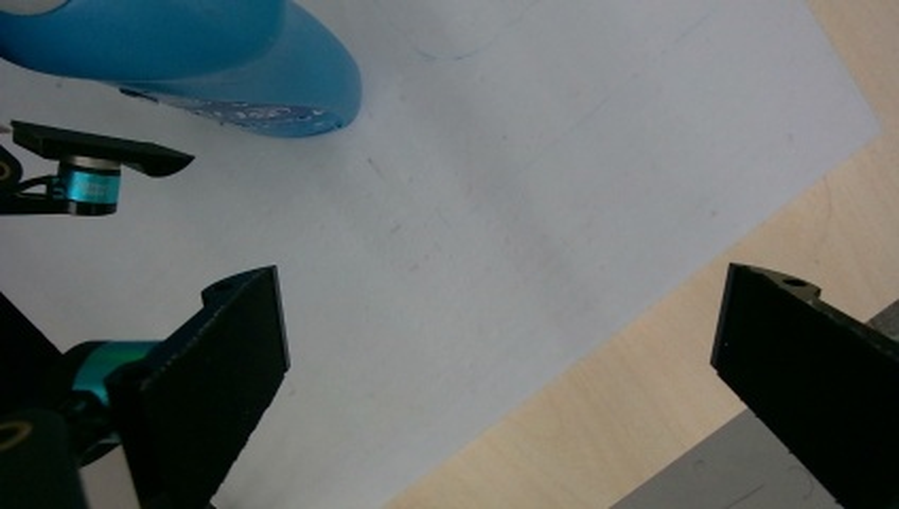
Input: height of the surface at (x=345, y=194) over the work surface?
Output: 0.0 centimetres
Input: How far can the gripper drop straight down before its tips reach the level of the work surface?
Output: 18.3 centimetres
